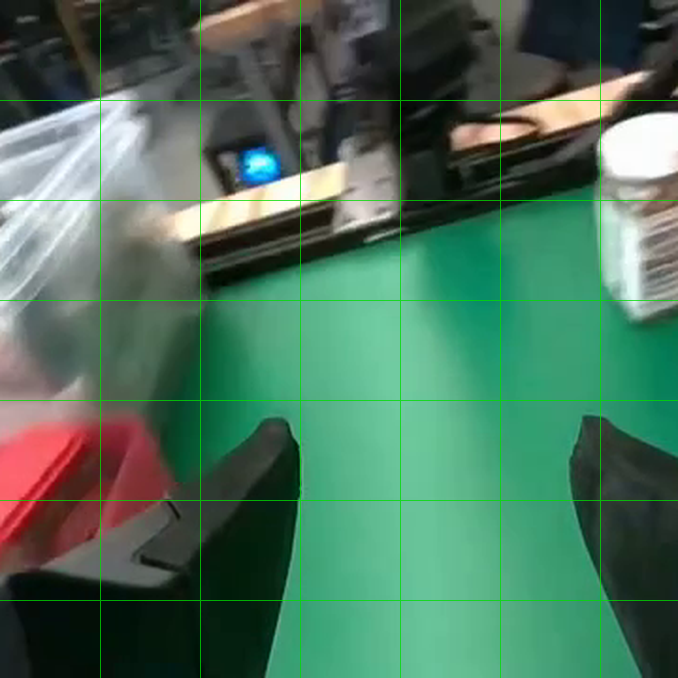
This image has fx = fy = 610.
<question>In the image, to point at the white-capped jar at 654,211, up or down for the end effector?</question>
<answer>up</answer>
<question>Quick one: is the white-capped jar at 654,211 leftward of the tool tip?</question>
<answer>nope</answer>
